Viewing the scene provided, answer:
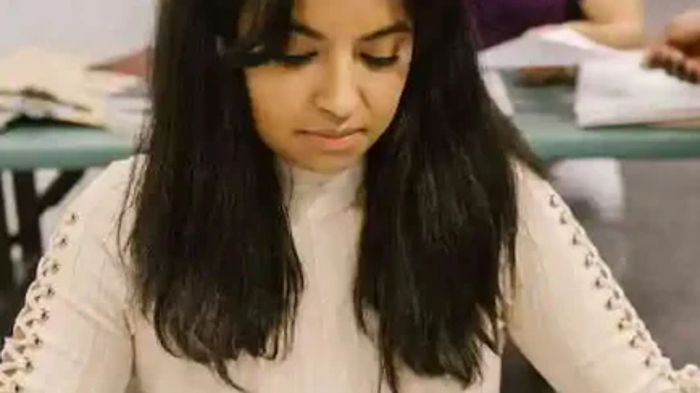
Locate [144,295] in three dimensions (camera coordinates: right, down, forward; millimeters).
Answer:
(-158, 77, 1156)

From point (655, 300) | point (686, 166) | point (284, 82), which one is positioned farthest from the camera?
point (686, 166)

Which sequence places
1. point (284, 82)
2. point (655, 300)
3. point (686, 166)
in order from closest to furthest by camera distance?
1. point (284, 82)
2. point (655, 300)
3. point (686, 166)

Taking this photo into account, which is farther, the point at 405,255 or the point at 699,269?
the point at 699,269

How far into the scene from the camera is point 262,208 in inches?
45.7

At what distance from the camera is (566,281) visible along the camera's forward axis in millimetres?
1207

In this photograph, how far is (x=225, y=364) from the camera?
1161 mm

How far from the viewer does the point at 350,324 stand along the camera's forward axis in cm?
119

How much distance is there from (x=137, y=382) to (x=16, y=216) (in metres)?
1.45

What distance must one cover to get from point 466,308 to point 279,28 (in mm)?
297

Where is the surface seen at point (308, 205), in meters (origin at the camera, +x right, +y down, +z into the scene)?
(-0.03, 0.01, 1.19)

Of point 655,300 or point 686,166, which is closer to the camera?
point 655,300

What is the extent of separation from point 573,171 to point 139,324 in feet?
5.30

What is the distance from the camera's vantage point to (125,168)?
3.97ft

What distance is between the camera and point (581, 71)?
2.30 meters

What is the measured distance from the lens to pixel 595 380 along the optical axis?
1194 millimetres

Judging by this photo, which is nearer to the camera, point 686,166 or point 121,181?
point 121,181

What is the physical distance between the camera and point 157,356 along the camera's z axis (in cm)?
118

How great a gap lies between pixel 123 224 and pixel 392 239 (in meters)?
0.21

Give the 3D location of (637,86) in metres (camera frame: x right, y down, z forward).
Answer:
(0.43, -0.17, 2.17)

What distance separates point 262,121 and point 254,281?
137 mm

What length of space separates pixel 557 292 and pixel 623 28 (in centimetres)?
148

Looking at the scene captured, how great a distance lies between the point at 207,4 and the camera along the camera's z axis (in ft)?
3.57
